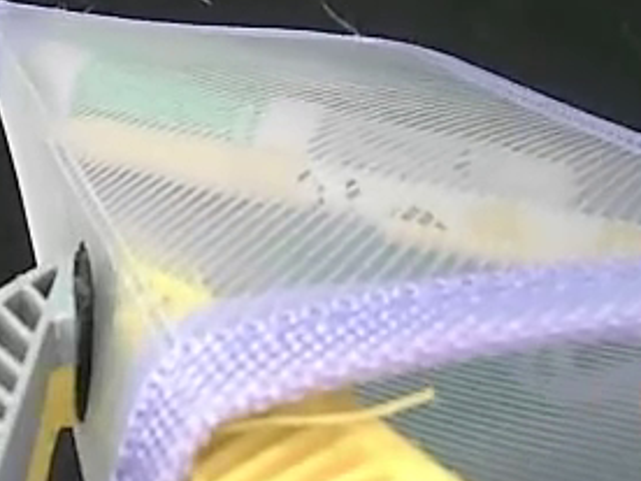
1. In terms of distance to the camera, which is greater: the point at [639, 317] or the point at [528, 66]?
point at [528, 66]
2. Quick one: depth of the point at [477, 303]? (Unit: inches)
4.4
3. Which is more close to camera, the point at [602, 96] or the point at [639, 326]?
point at [639, 326]
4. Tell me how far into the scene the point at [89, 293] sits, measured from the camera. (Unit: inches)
5.1
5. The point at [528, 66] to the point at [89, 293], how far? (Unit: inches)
8.7
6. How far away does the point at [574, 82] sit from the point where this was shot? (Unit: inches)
12.8
